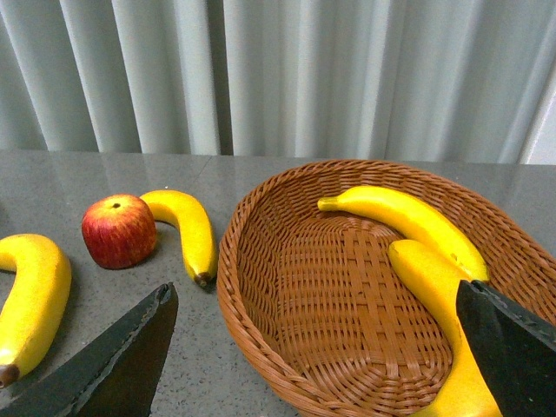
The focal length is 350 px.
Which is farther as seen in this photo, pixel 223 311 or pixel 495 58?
pixel 495 58

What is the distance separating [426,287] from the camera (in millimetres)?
271

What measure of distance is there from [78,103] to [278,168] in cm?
39.1

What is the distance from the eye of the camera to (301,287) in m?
0.31

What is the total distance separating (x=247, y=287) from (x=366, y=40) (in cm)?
47.8

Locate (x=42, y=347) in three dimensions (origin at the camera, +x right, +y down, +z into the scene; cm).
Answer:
(-16.9, 9.7, 24.5)

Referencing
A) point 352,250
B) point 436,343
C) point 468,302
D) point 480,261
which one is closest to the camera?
point 468,302

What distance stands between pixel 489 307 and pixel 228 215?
14.89 inches

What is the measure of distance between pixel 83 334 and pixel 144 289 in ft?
0.20

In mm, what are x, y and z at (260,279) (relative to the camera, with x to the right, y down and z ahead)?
(-16, 57, 298)

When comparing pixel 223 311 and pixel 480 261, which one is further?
pixel 480 261

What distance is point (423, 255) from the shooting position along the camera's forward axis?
29.6cm

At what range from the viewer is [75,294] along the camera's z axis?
31.6 centimetres

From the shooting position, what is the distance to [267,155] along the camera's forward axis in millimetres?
663

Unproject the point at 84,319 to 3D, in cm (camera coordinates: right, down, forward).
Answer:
(-16.5, 9.1, 29.1)

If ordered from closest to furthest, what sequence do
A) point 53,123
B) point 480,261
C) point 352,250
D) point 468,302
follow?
point 468,302 < point 480,261 < point 352,250 < point 53,123

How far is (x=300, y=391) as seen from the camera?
0.542ft

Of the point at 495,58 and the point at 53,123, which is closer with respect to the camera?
the point at 495,58

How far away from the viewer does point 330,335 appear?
26.5 centimetres

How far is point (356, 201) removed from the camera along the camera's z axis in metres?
0.39

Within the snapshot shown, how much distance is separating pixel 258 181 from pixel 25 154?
444mm

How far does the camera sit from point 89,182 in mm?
524

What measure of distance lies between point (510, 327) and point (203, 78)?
58.4 cm
